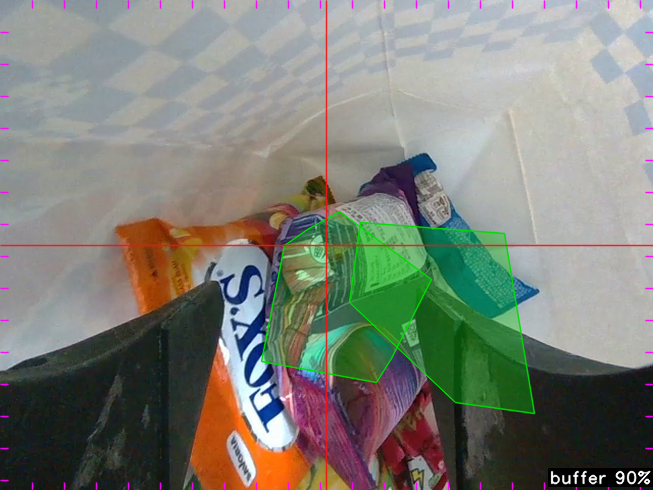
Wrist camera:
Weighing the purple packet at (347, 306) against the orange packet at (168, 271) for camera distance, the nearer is the orange packet.
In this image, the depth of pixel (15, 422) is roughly 2.1 inches.
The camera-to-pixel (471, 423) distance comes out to 3.6 inches.
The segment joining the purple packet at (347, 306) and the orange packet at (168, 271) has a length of 2.9 inches.
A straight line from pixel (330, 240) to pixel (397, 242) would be 1.8 inches long.
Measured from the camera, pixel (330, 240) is 6.8 inches away.
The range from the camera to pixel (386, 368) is 7.5 inches.
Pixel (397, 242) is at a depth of 8.0 inches.
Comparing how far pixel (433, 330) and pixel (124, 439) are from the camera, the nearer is pixel (124, 439).
